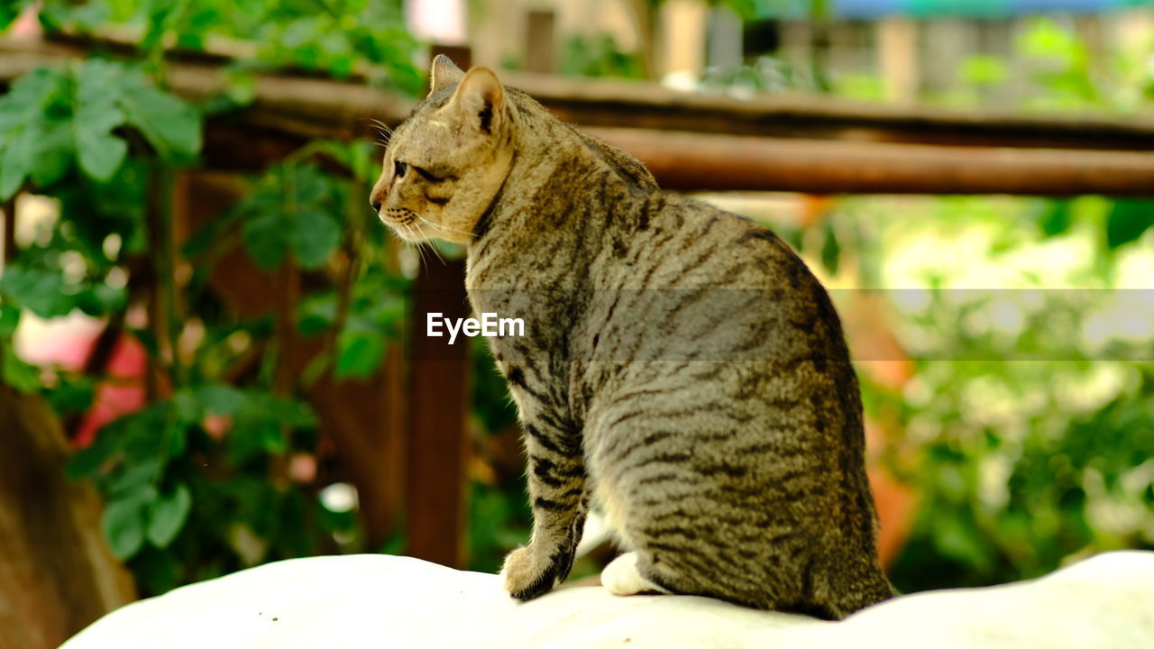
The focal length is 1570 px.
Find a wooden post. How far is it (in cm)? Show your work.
Pixel: (437, 411)
Edge pixels: (433, 559), (447, 51)
Span in pixels = sqrt((447 - 433)^2 + (559 - 51)^2) = 508 px
Physical span: about 43.9 cm
Distance from the camera = focal length * physical span / span in pixels = 1570 * 43.9 / 508 = 135.7 cm
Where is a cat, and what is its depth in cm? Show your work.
Pixel: (646, 361)
Edge pixels: (434, 61), (845, 616)
Span in pixels = sqrt((845 - 434)^2 + (616 - 61)^2) = 691 px
Physical span: about 45.0 cm
Distance from the camera = focal length * physical span / span in pixels = 1570 * 45.0 / 691 = 102.2 cm
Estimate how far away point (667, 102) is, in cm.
144.9
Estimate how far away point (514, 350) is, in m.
1.04
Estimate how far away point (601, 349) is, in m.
1.03
